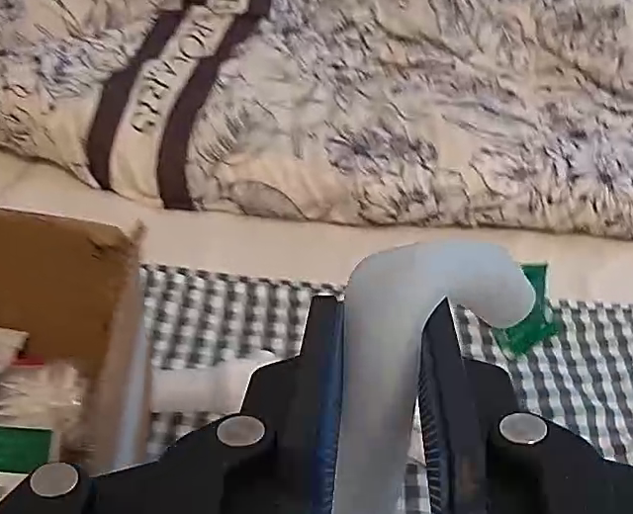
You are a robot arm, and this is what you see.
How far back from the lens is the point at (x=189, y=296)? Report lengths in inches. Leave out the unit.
20.6
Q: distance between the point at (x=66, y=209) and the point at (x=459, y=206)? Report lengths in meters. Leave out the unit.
0.413
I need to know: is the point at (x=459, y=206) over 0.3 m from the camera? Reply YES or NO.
YES
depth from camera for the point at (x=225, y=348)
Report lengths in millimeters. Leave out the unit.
484
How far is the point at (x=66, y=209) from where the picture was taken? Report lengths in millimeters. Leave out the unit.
613
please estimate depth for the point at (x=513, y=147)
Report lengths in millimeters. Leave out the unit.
627
